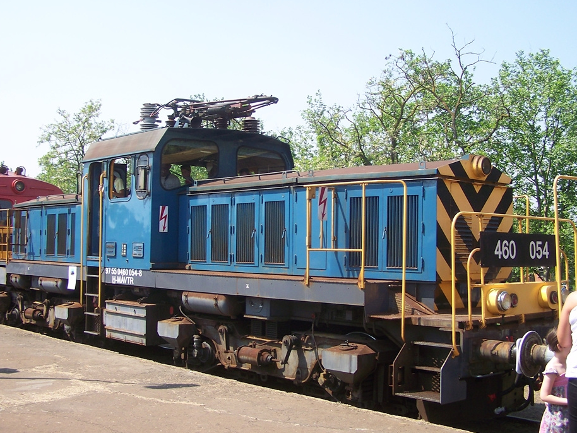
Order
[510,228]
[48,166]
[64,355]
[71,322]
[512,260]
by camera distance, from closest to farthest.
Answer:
1. [512,260]
2. [510,228]
3. [64,355]
4. [71,322]
5. [48,166]

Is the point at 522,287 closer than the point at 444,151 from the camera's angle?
Yes

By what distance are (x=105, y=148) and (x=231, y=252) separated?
3.46m

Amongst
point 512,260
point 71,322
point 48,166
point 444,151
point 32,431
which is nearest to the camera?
point 32,431

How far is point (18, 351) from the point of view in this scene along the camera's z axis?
952 cm

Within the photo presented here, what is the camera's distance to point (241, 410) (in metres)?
6.17

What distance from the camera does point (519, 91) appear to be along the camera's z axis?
1878cm

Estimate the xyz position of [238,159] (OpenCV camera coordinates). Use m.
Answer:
(-0.83, -0.95, 10.06)

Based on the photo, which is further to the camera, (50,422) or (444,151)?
(444,151)

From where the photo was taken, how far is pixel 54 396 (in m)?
6.62

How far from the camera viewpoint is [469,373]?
6043mm

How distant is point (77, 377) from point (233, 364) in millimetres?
2043

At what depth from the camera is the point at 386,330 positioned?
664 centimetres

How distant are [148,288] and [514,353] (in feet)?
19.8

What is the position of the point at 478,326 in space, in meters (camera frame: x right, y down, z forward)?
(1.90, 1.11, 6.07)

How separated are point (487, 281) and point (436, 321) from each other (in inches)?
64.0

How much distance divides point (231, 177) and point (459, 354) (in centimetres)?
455

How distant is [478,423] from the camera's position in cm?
706

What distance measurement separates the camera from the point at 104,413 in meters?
5.95

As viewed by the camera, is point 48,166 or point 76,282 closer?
point 76,282

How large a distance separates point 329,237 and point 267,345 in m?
1.72

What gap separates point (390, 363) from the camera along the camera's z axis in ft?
22.3

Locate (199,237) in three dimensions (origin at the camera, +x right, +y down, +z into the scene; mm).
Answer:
(-1378, 326, 9364)
